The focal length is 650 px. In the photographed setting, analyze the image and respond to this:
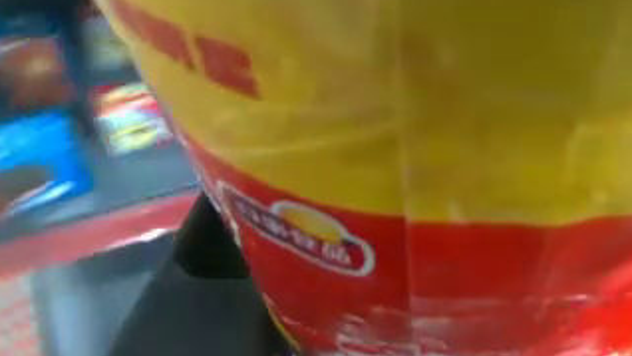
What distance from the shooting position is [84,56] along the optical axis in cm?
69.7

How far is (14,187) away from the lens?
0.69 metres

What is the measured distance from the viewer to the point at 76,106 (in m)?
0.71

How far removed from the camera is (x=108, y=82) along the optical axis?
2.277 ft

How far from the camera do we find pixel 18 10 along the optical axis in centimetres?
67.9

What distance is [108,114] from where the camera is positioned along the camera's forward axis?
0.71m
